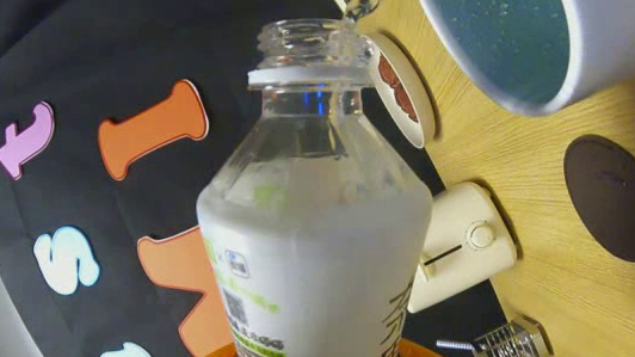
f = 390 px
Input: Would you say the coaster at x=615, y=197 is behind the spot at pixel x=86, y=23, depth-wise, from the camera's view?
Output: no
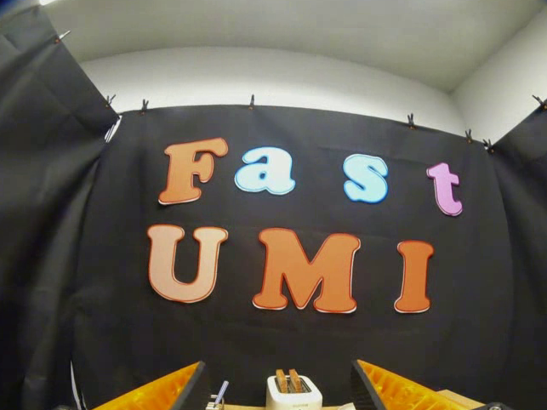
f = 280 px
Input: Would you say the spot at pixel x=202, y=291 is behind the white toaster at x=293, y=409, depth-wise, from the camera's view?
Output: yes
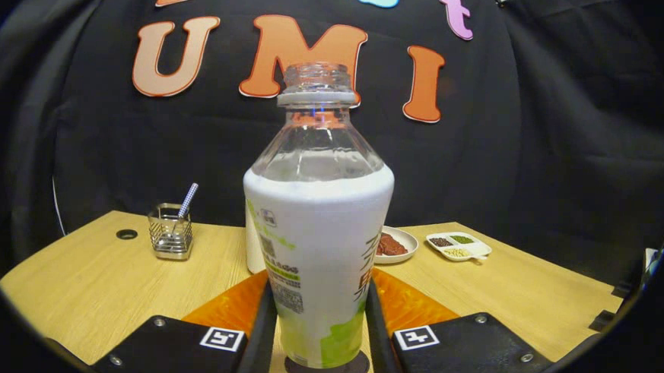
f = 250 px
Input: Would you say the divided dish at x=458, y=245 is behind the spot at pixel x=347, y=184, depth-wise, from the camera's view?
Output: yes
